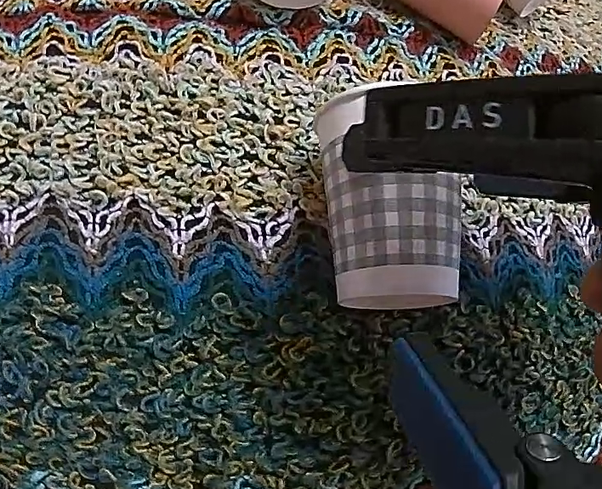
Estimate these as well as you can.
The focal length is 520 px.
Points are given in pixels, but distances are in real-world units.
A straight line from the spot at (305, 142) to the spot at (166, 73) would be 8 centimetres long.
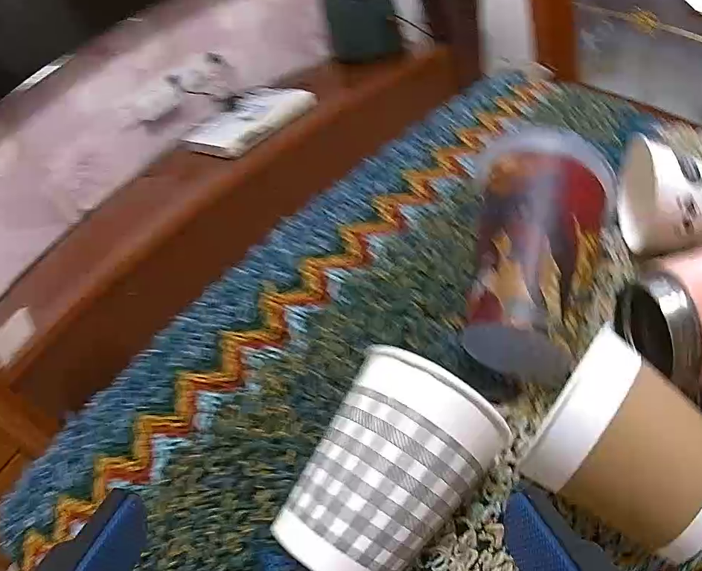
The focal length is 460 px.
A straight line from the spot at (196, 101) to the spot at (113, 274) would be 69 centimetres long.
